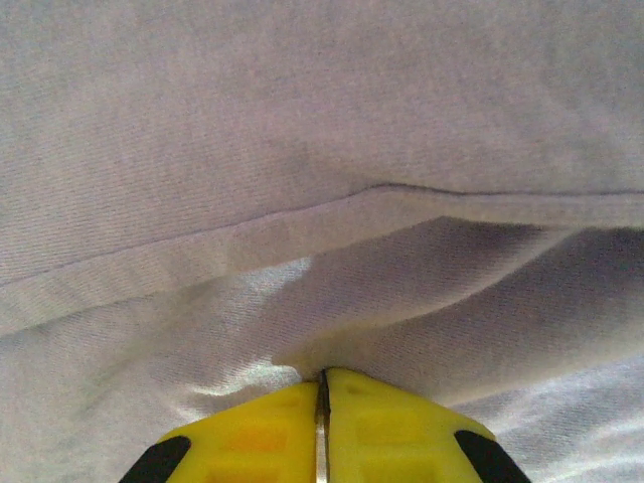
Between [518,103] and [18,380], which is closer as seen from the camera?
[518,103]

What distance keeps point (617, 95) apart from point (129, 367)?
112 millimetres

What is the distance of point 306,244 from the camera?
77 mm

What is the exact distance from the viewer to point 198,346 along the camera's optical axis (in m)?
0.091

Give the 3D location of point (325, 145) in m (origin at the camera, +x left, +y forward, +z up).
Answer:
(-0.001, 0.068, 0.017)

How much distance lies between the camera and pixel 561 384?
0.285 ft

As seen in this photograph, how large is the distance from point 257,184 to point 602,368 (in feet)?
0.269

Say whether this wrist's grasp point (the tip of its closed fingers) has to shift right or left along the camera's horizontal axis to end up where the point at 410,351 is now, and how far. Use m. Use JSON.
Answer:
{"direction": "right", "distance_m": 0.019}

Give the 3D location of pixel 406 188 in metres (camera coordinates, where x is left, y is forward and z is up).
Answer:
(-0.016, 0.070, 0.010)

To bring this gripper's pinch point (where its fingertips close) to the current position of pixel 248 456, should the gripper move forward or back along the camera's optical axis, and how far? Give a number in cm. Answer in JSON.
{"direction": "back", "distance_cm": 3.5}

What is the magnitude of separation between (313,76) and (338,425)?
0.057 metres

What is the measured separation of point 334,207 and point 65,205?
0.172ft

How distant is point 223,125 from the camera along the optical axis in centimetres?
6.7

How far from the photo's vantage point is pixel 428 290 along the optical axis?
0.260 ft

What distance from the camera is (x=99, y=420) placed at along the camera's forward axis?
0.347ft

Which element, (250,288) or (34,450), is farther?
(34,450)

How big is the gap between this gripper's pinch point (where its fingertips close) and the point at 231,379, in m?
0.022

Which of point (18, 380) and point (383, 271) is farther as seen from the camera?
point (18, 380)

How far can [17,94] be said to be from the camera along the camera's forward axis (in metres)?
0.068

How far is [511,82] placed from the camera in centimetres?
6.1

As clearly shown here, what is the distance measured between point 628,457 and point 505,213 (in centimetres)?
7.3

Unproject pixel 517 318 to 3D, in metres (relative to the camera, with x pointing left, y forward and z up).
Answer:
(-0.041, 0.080, -0.015)

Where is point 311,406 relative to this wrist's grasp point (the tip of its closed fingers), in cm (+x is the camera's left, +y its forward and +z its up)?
(0.2, -1.9, 0.4)

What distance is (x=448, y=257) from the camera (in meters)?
0.076

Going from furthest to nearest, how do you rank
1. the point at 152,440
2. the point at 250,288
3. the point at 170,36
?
the point at 152,440
the point at 250,288
the point at 170,36

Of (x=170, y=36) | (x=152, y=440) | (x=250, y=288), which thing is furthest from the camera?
(x=152, y=440)

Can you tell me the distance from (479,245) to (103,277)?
3.04 inches
